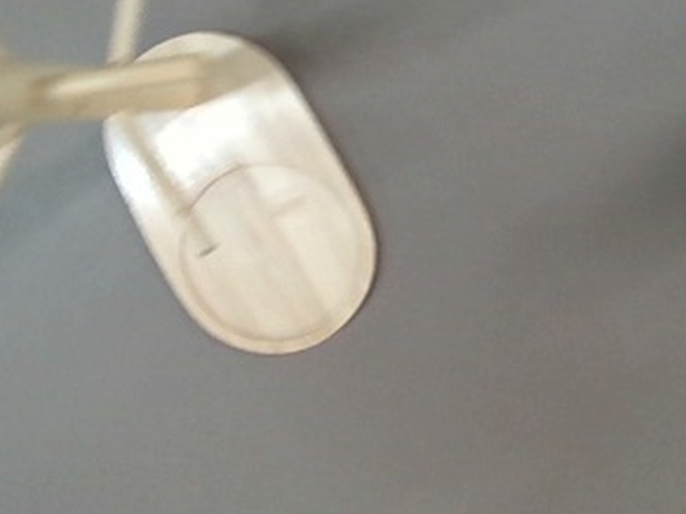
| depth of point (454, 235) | 606 millimeters |
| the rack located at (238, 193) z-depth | 604 millimeters |
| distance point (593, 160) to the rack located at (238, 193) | 234 millimeters |
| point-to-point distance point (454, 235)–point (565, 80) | 124 millimeters |
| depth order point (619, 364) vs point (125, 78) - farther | Point (619, 364) |
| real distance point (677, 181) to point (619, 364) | 131 millimeters |
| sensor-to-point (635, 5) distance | 568 millimeters |
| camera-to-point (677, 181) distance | 584 millimeters |
